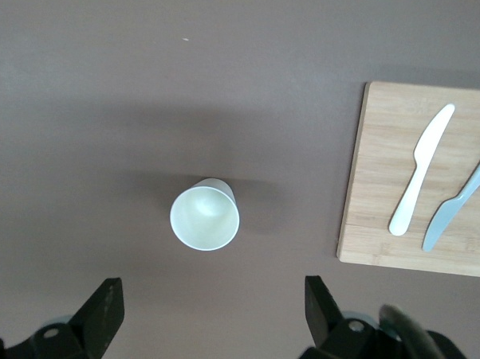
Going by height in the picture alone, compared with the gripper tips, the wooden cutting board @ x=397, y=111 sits higher.
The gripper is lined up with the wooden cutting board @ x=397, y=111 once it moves 21.0 cm to the right and 10.4 cm up.
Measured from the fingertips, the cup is 25.7 cm away.
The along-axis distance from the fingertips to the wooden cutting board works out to 21.7 cm.
